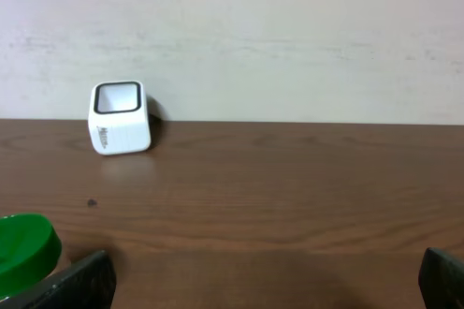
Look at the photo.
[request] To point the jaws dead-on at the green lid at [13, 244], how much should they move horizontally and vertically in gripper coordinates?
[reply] Shift 17.5 cm to the left and 6.5 cm down.
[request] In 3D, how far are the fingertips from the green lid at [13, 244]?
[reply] It measures 21.0 cm.
